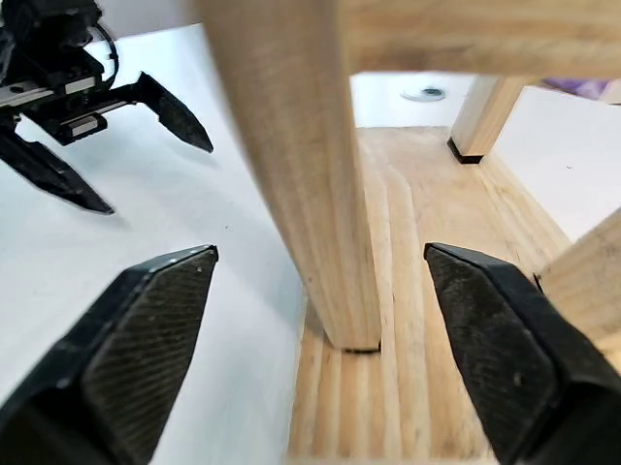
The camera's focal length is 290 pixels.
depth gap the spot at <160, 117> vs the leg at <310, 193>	0.18m
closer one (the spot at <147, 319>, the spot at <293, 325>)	The spot at <147, 319>
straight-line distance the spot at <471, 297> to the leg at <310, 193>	0.05m
